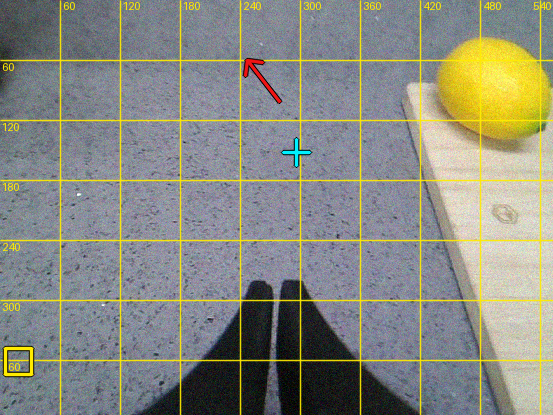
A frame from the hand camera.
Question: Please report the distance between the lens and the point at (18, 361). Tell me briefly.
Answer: 23.4 cm, roughly.

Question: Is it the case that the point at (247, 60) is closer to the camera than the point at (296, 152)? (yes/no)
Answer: no

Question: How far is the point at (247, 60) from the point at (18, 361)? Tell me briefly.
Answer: Roughly 30.3 cm.

